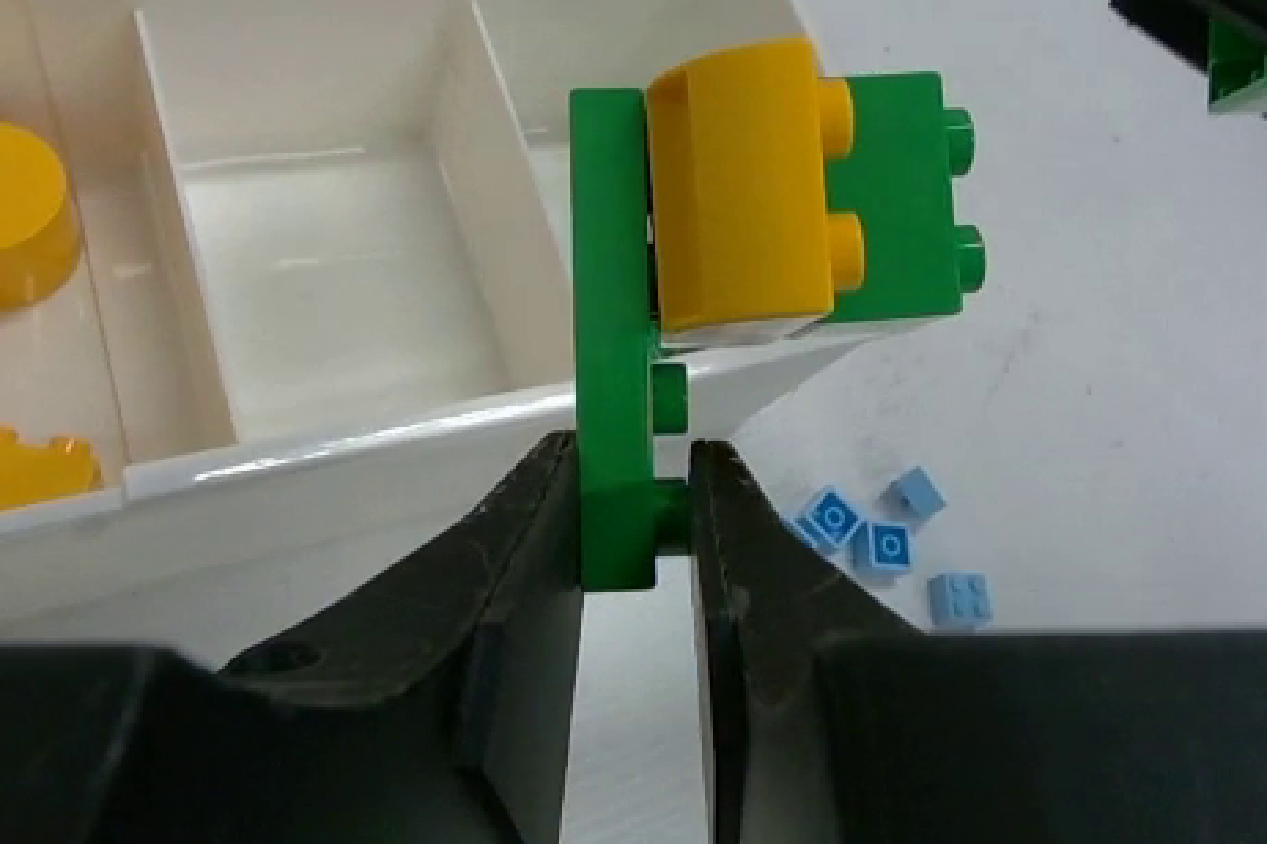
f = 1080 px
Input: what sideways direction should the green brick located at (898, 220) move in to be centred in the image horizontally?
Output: left
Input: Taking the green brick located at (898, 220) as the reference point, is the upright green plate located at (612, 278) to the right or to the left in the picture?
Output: left
